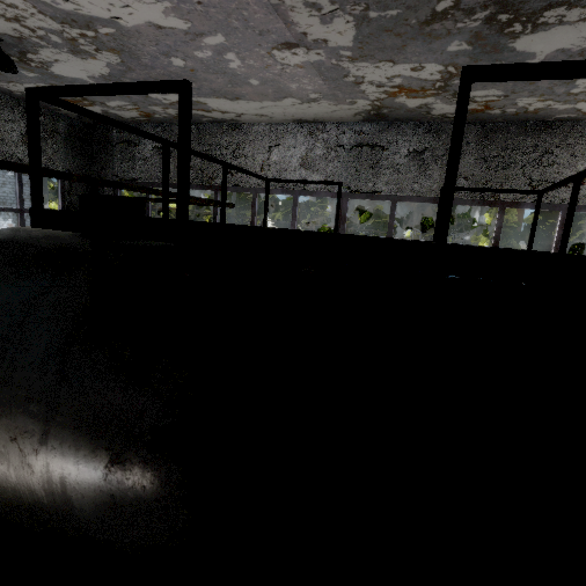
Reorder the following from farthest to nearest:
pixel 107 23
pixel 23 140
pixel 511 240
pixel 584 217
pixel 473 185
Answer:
pixel 511 240
pixel 584 217
pixel 23 140
pixel 473 185
pixel 107 23

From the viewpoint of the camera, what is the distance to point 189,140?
81.8 inches

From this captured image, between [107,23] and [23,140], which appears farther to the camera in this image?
[23,140]

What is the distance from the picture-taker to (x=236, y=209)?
47679 millimetres

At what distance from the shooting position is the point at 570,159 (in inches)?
328

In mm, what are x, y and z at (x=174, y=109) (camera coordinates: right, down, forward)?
(-3206, -5004, 10299)

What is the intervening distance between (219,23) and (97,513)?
6.37 m

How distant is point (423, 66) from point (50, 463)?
24.5 feet

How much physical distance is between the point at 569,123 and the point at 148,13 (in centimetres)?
874

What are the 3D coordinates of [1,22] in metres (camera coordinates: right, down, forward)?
(-4.76, -4.44, 6.31)

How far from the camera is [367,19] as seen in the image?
16.9 ft

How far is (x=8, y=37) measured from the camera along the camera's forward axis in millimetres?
6847

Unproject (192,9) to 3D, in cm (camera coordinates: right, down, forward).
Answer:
(-140, -400, 536)

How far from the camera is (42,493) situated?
2.92m

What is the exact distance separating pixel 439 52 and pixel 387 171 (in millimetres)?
3946

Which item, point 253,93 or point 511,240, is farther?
point 511,240

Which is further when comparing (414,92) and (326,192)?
(326,192)

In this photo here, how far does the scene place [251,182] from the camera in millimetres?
11123

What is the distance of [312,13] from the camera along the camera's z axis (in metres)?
5.15

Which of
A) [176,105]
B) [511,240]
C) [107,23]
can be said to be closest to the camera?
[107,23]

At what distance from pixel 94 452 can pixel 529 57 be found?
7.62m

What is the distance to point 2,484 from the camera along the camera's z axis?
309 centimetres

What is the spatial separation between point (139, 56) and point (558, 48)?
698cm
